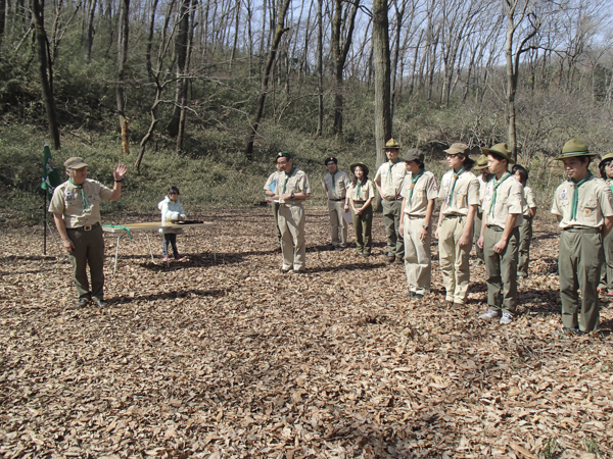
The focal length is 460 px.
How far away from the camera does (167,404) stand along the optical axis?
377 cm

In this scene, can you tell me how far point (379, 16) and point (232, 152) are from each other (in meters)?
13.1

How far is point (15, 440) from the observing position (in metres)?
3.32

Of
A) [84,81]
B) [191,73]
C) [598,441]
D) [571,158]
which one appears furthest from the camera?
[84,81]

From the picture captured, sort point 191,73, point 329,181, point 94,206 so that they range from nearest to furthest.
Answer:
point 94,206, point 329,181, point 191,73

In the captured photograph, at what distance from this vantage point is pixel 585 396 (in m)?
3.59

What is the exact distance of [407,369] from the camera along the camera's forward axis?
4230mm

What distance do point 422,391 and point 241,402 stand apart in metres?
1.52

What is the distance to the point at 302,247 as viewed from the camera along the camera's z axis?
25.1 ft

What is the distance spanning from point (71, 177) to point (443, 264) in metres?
4.84

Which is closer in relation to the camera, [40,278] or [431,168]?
[40,278]

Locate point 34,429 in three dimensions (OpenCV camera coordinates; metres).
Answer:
(-2.06, 1.52, 3.44)

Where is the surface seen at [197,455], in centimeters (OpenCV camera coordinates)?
(-75, 156, 315)

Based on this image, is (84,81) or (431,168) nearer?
(84,81)

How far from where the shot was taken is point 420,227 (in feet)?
19.4

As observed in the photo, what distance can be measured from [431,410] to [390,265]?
4.68m

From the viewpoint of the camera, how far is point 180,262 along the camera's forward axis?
832 cm

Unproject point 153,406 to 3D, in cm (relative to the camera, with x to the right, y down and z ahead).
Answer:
(-125, 146, 374)

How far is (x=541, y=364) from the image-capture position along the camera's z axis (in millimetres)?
4211

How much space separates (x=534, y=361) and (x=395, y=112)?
33675 millimetres

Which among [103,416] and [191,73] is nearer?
[103,416]

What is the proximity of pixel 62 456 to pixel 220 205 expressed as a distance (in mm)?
13273

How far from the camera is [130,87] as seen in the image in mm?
23250
